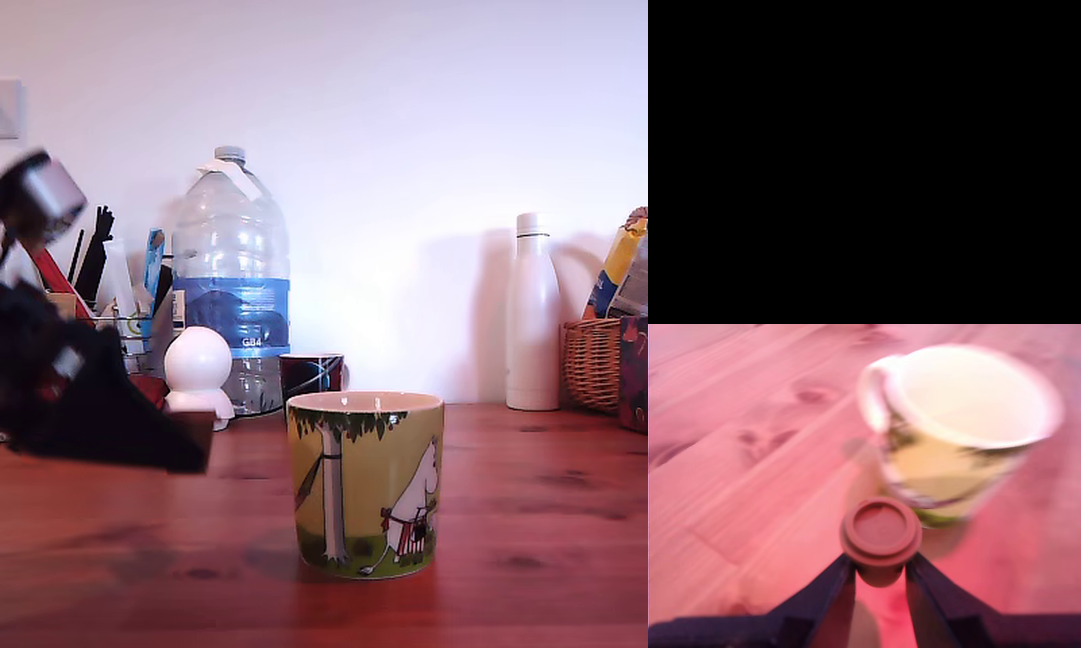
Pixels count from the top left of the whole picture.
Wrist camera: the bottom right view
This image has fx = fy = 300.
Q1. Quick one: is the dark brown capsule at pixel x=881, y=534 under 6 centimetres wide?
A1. Yep.

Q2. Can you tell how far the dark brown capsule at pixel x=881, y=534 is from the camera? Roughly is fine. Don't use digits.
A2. Ten centimetres.

